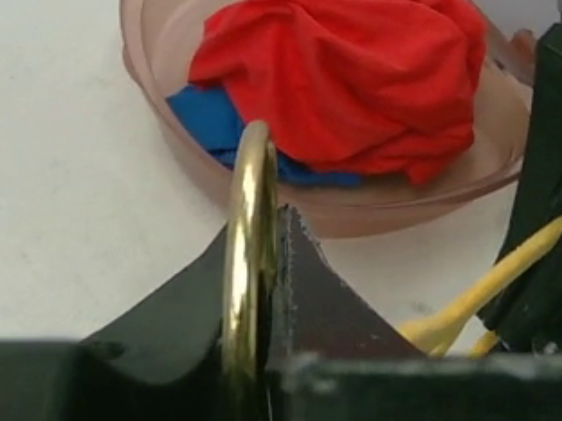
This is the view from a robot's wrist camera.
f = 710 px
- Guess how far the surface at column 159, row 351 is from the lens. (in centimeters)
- 7.5cm
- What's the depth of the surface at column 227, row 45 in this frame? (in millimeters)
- 607mm
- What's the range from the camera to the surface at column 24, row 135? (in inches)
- 27.2in
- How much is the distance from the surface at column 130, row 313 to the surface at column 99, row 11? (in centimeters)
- 79.1cm
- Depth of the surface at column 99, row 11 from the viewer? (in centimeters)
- 81.5cm
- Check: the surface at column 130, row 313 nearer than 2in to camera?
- no
